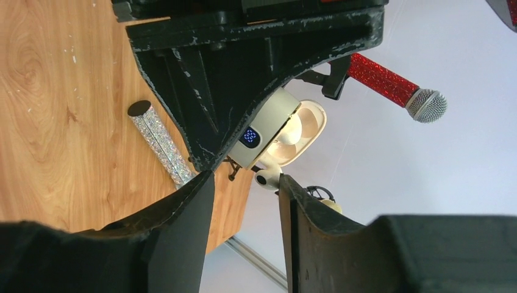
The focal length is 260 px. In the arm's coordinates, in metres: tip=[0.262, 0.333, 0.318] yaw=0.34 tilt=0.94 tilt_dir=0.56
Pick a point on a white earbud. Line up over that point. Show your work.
White earbud: at (268, 175)
Going straight down, the gripper lands at: (35, 58)
Error right in the picture ≈ 0.009 m
Error up in the picture ≈ 0.000 m
Picture right, in the arm's axes = (cos(yaw), sin(yaw)) = (cos(0.34), sin(0.34)) = (0.943, 0.333)
Picture up, in the arm's axes = (-sin(yaw), cos(yaw)) = (-0.333, 0.943)
Move = error right · picture right + error up · picture up = 0.009 · (0.943, 0.333) + 0.000 · (-0.333, 0.943) = (0.008, 0.003) m
New position = tip + move = (0.262, 0.333) + (0.008, 0.003) = (0.270, 0.336) m
Distance to move = √(0.008² + 0.003²) = 0.009 m
Lined up before moving (within 0.02 m)? 0.009 < 0.02, so yes
